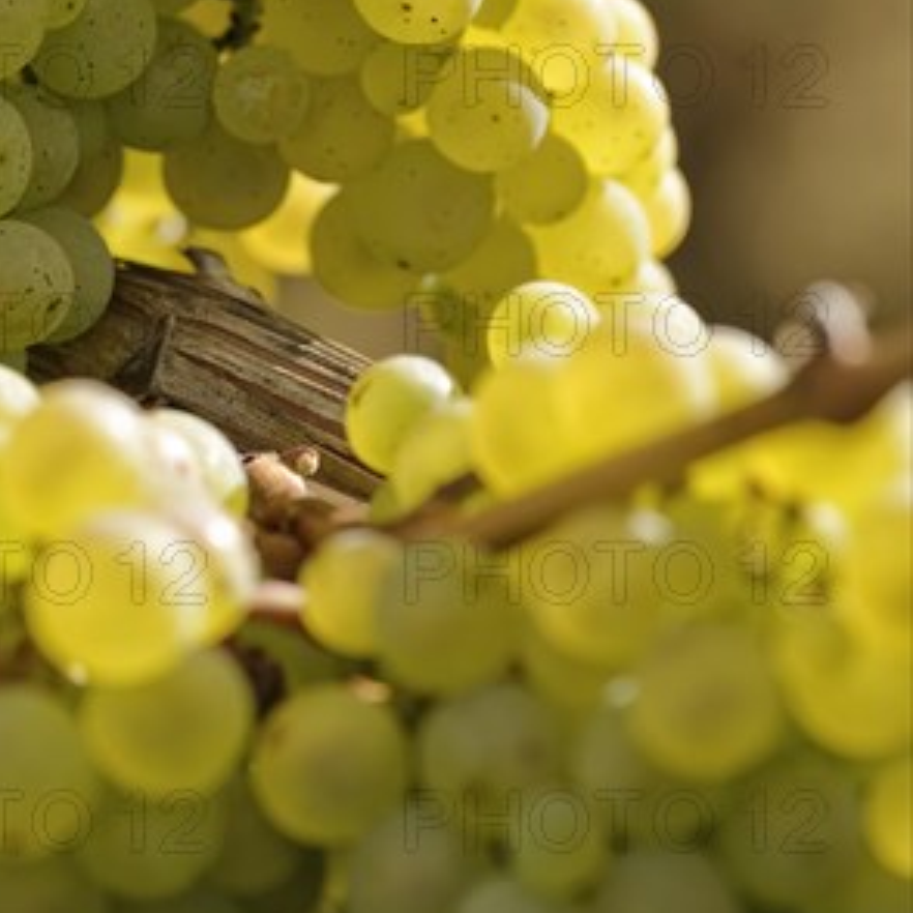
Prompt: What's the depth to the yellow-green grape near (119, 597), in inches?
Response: It's roughly 11.8 inches from the lens.

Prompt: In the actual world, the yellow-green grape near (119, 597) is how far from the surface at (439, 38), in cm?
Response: My estimate is 11.8 centimetres.

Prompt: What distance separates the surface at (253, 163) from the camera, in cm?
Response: The surface at (253, 163) sits about 42.7 centimetres away.

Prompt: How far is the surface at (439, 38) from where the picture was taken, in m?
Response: It's roughly 0.404 metres from the lens.

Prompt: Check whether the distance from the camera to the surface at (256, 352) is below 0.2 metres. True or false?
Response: false

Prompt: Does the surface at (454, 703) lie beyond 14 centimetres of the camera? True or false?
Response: true

